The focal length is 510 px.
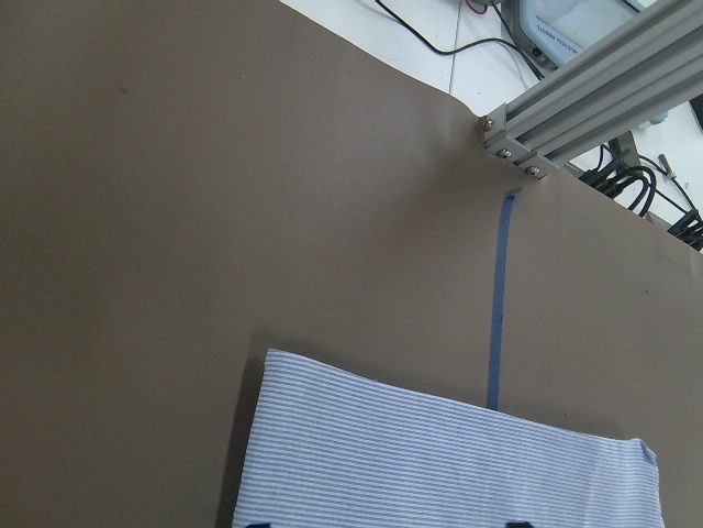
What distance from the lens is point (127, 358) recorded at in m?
0.243

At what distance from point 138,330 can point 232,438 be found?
0.071 meters

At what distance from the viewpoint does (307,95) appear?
0.339 m

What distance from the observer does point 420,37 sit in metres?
0.572

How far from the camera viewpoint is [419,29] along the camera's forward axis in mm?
576

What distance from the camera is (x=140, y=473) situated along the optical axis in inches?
9.15

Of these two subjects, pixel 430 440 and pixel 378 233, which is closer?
pixel 430 440

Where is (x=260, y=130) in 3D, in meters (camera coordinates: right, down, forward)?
(-0.056, -0.084, 0.314)

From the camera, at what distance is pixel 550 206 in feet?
1.437

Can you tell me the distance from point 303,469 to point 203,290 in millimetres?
108

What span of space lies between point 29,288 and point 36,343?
0.025m

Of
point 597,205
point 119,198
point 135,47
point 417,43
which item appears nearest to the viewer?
point 119,198

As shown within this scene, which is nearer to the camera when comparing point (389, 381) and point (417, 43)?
point (389, 381)

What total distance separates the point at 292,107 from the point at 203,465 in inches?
8.61

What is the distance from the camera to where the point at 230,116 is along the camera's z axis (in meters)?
0.306

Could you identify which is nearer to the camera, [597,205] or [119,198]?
[119,198]

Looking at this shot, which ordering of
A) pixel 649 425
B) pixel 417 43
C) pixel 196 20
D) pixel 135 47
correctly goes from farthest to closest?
1. pixel 417 43
2. pixel 649 425
3. pixel 196 20
4. pixel 135 47

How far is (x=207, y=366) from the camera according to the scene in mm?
260

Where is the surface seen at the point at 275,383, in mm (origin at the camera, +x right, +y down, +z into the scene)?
(-41, 62, 272)

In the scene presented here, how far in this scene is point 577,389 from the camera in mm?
395

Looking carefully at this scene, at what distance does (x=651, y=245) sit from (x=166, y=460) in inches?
18.88

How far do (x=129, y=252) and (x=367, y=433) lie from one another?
0.534 feet

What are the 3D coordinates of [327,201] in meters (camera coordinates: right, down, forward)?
(-0.015, -0.041, 0.324)
